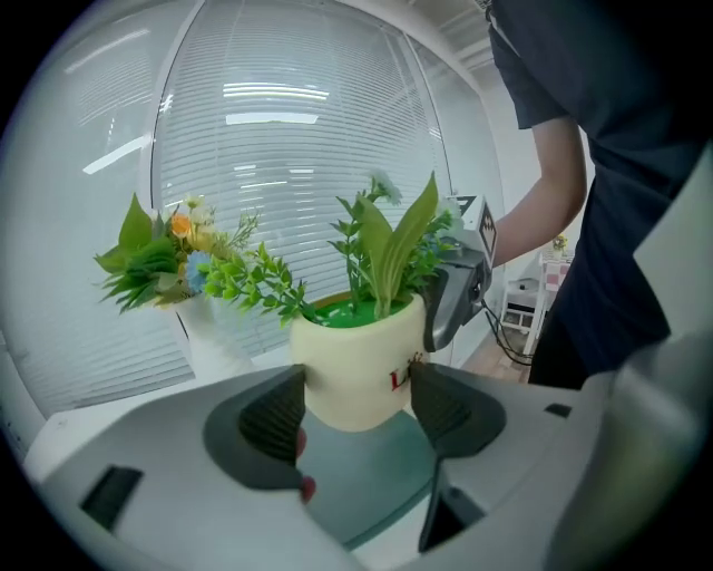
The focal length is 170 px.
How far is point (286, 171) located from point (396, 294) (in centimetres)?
41.2

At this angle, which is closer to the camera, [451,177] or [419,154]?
[419,154]

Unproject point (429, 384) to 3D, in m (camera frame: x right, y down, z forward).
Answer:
(0.034, 0.046, 0.069)

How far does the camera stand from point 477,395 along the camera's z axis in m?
0.05

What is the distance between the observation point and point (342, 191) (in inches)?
16.23

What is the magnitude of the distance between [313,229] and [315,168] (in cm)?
15.7

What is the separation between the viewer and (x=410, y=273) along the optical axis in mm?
100

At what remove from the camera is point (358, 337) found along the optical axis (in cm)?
7.5

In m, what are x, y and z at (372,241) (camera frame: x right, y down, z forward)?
(0.008, -0.025, 0.091)

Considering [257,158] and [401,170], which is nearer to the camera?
[257,158]

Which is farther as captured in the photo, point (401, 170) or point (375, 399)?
point (401, 170)

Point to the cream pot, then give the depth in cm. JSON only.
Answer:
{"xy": [358, 361], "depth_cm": 7.7}

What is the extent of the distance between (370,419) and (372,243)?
0.340 ft

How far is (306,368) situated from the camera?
0.09 meters

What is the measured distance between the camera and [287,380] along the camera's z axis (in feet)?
0.22

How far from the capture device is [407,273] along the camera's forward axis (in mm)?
100

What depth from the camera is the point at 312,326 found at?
8.4cm

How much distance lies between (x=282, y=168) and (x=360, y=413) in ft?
1.52

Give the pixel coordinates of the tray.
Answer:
[369, 478]
